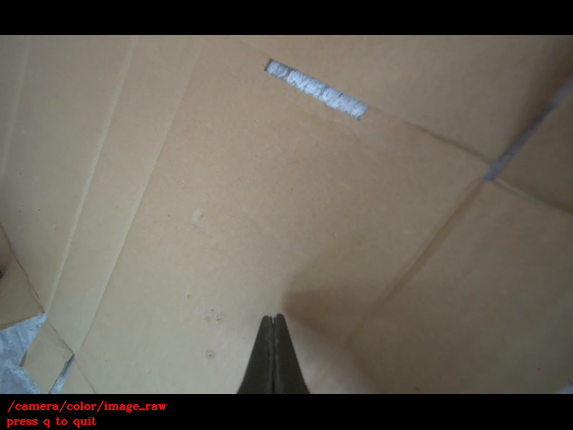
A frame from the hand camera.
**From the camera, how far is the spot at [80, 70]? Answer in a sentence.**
Looking through the camera, the spot at [80, 70] is about 16.0 centimeters away.

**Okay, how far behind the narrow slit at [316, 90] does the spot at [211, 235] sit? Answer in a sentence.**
Depth-wise, the spot at [211, 235] exceeds the narrow slit at [316, 90] by 2.2 centimeters.

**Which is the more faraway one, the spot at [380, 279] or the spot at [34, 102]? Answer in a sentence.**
In this photo, of the spot at [380, 279] and the spot at [34, 102], the more distant one is the spot at [34, 102].

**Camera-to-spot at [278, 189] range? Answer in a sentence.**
The distance from the camera to the spot at [278, 189] is 11.0 centimeters.

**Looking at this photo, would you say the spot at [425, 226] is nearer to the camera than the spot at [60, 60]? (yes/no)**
yes

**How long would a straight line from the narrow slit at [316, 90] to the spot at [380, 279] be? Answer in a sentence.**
The vector from the narrow slit at [316, 90] to the spot at [380, 279] has a length of 9.0 centimeters.

